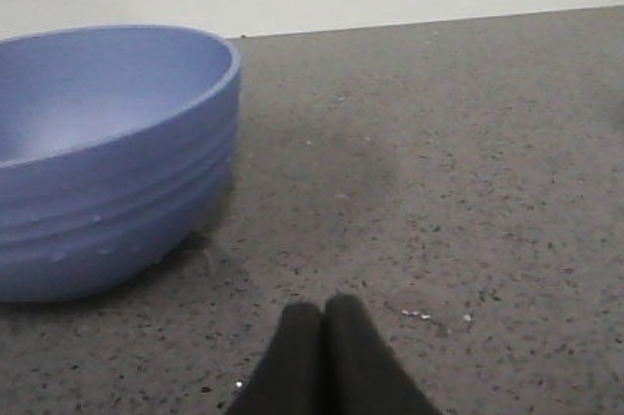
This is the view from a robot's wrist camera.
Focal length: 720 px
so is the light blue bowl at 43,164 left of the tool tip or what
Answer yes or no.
Yes
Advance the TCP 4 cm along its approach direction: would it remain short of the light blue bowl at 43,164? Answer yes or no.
Yes
